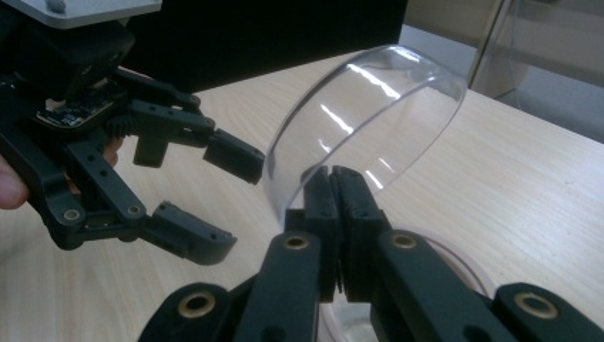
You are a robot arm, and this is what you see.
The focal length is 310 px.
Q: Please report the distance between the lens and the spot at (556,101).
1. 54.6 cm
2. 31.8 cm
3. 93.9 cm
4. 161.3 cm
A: 4. 161.3 cm
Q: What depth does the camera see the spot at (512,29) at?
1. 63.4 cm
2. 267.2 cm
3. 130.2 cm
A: 3. 130.2 cm
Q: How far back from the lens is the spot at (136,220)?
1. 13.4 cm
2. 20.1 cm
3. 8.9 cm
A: 1. 13.4 cm
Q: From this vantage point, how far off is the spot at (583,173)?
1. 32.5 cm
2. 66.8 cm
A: 1. 32.5 cm
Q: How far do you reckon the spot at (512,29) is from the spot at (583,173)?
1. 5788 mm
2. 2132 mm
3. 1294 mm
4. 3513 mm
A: 3. 1294 mm
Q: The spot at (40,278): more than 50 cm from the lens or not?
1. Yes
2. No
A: 2. No
